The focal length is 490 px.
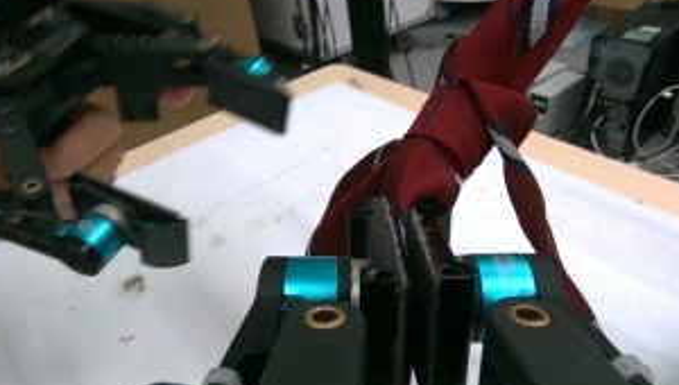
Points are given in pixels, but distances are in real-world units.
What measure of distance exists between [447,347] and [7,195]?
0.486ft

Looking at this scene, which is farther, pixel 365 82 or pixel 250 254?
pixel 365 82

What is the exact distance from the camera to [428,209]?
10.8 centimetres

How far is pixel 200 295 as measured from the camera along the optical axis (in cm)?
36.4

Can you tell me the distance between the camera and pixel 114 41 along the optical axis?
0.204 meters

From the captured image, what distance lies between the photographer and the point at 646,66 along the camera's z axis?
4.376 ft

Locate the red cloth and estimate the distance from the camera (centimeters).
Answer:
[465,118], 13.4 centimeters

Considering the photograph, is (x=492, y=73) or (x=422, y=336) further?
(x=492, y=73)

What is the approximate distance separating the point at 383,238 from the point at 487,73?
0.069m

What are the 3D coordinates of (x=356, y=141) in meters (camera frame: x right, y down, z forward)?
(0.018, -0.053, 0.516)

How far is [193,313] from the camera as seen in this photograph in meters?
0.349

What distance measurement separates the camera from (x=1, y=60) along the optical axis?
7.12 inches

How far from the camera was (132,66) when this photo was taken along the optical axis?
20.7 cm

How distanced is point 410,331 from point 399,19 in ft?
8.144

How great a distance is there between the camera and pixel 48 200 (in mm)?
157

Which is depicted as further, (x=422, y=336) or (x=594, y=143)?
(x=594, y=143)

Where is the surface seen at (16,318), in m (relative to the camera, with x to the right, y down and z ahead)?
(-0.246, 0.096, 0.370)

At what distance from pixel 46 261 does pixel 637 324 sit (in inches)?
17.81
